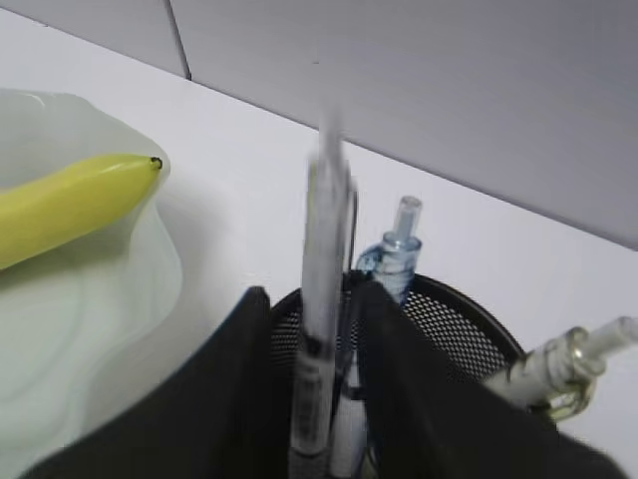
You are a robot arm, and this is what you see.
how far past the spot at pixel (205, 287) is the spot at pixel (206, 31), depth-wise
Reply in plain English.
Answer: Roughly 2.2 inches.
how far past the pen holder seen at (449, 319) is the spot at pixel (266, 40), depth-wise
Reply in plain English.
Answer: Roughly 5.7 inches.
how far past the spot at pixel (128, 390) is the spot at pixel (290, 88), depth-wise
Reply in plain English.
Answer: Roughly 3.5 inches.
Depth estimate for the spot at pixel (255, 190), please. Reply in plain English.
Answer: Somewhere near 11.1 inches.
